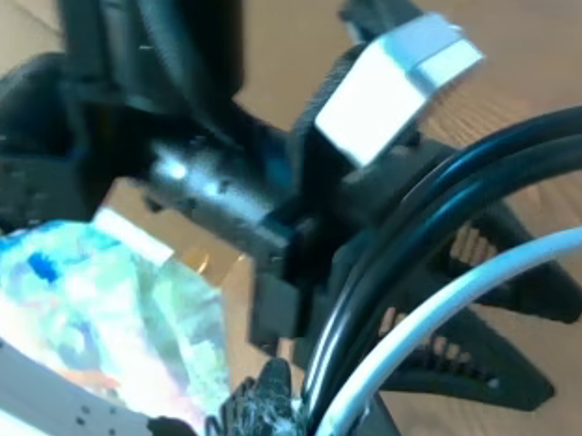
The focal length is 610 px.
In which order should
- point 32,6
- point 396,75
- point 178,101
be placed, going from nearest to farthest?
point 396,75, point 178,101, point 32,6

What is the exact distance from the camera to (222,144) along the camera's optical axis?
0.25 metres

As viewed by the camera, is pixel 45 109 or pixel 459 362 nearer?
pixel 459 362

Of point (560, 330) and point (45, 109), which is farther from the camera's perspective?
point (560, 330)

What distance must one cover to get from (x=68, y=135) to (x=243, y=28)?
0.09 m

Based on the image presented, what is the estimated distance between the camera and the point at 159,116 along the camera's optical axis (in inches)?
9.77

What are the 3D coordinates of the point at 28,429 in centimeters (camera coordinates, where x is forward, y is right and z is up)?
(46.2, -19.7, -15.9)

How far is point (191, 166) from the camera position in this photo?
0.25 meters

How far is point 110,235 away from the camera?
1.08 metres

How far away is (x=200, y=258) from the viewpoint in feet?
3.66

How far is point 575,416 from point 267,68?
72.7 centimetres

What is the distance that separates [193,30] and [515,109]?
1.779 feet

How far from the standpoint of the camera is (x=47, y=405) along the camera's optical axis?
48.1 centimetres

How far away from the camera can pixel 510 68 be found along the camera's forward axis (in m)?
0.73

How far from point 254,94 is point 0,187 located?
0.76m

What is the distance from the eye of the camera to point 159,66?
8.92 inches

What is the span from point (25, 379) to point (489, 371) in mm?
396

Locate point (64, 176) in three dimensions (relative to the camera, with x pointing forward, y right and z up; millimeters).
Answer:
(255, -95, 18)

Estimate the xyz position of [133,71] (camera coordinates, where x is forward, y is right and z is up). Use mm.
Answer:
(233, -61, 57)

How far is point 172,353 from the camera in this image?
3.903 feet

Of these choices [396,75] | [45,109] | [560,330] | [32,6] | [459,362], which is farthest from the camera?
[32,6]

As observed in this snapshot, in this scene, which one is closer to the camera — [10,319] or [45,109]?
[45,109]
